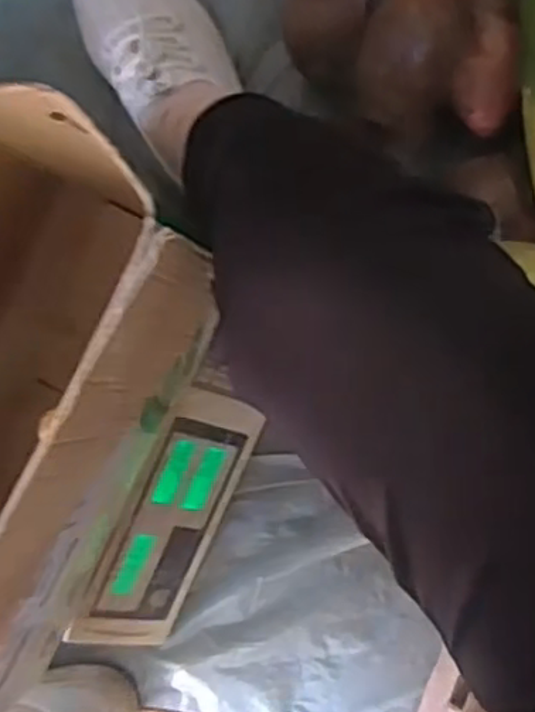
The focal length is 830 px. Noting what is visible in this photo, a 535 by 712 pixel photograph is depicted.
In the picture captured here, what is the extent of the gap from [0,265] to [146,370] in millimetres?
249

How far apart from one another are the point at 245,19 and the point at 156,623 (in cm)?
50.4

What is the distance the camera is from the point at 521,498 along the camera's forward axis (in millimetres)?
356

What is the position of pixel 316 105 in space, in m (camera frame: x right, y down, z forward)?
(0.040, -0.188, 0.658)

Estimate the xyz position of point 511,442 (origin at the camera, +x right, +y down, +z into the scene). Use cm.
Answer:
(10.9, 3.9, 35.5)

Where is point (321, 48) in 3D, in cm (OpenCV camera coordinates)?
(4.2, -21.5, 62.0)

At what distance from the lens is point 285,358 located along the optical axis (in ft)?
1.094

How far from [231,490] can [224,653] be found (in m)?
0.154

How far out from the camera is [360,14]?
61.1 centimetres

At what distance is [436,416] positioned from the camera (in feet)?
1.154

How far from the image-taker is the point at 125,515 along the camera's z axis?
64.3cm

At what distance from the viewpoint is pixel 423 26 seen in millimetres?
565

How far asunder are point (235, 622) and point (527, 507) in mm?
424

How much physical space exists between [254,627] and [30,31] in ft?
1.673

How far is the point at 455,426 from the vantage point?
353 mm

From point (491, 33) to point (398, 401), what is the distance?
0.375 meters

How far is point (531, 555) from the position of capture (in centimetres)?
35.4

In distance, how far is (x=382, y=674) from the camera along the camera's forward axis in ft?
2.361
